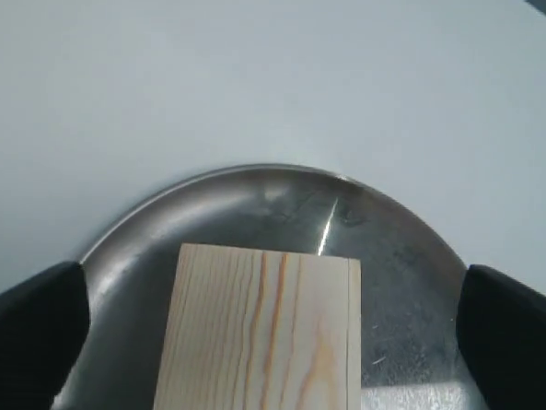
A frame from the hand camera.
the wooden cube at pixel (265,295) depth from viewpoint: 184 millimeters
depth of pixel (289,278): 188 millimeters
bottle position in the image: no bottle in this image
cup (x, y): no cup in this image
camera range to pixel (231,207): 285 millimeters
